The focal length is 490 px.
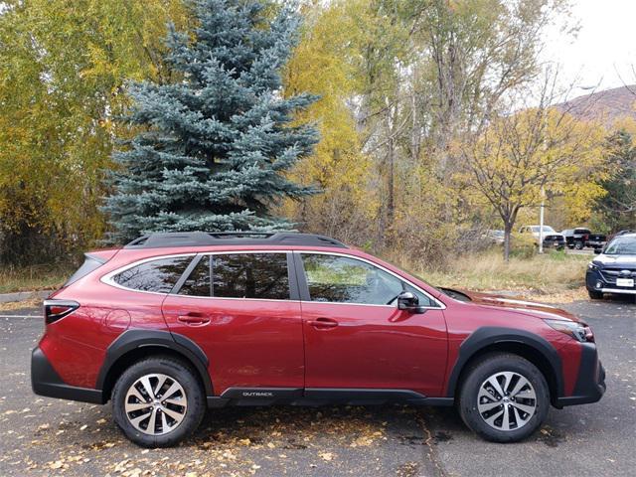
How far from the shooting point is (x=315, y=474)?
3430 millimetres

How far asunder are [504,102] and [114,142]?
13.2m

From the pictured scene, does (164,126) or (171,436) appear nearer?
(171,436)

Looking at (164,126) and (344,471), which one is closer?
(344,471)

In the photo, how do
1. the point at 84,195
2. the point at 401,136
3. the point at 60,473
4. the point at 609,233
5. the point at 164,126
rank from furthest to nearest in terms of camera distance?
1. the point at 609,233
2. the point at 401,136
3. the point at 84,195
4. the point at 164,126
5. the point at 60,473

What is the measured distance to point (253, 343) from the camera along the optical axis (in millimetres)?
3848

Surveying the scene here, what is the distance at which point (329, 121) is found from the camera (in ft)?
45.1

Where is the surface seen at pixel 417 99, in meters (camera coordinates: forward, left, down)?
(24.56, -5.02, -6.97)

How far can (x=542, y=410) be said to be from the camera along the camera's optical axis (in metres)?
3.91

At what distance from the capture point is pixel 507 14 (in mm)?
21953

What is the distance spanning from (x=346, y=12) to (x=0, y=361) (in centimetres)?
1414

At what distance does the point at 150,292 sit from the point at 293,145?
7.16m

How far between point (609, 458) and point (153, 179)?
9.05 meters

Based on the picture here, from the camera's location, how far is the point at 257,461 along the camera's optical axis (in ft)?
11.9

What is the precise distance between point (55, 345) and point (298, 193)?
7516 mm

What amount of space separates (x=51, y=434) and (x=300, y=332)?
2320mm

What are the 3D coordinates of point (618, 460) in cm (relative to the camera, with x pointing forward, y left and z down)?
(365, -225, 166)

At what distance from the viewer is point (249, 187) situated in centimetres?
984

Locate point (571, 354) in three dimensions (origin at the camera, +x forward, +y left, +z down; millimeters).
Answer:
(3969, -2062, 940)

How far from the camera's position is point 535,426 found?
392cm

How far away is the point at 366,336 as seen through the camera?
3.88m

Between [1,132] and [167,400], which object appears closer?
[167,400]

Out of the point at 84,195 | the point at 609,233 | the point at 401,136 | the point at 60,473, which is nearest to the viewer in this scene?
the point at 60,473
